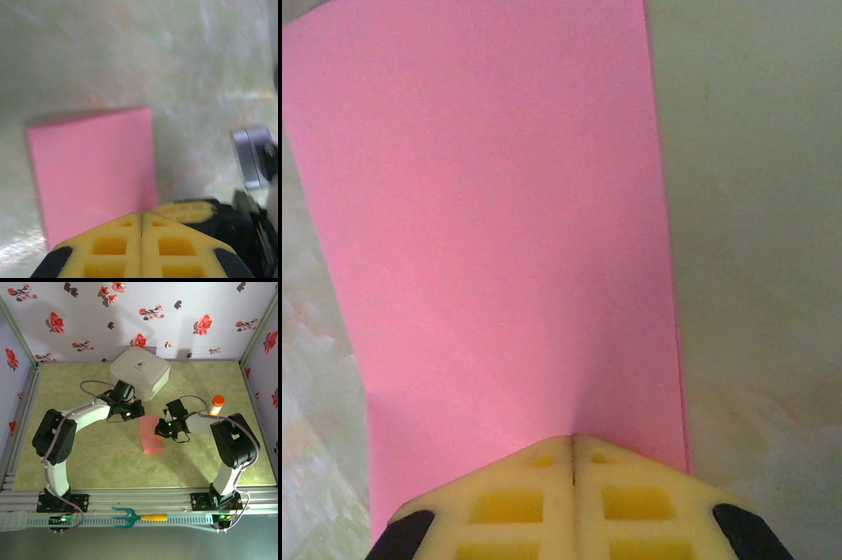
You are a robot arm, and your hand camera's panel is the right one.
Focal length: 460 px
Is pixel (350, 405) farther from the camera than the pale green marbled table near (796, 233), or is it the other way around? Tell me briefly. Pixel (350, 405), I'd say.
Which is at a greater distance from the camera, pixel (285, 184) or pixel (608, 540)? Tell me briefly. Probably pixel (285, 184).
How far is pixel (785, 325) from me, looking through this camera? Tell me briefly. Approximately 6 centimetres.
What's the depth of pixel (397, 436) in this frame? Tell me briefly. Looks like 14 centimetres.
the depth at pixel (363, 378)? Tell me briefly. About 14 centimetres from the camera.
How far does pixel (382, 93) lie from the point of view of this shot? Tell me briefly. Around 10 centimetres.
